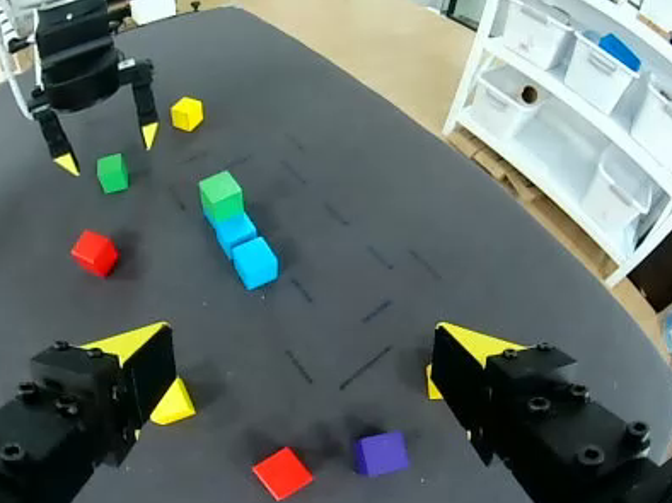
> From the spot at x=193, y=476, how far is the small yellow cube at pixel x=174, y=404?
About 64 millimeters.
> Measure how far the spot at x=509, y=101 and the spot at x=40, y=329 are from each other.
About 1615 millimeters.
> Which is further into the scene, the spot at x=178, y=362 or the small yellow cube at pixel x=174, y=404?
The spot at x=178, y=362.
